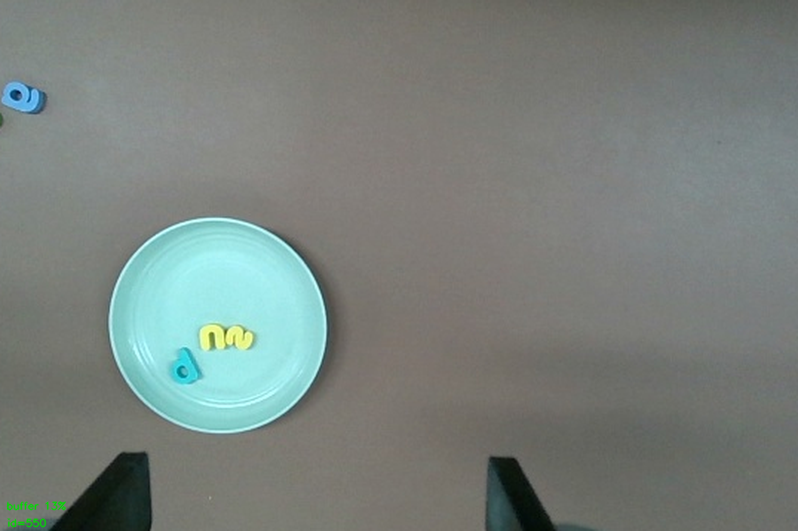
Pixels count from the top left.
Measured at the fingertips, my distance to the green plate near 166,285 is 0.410 m.
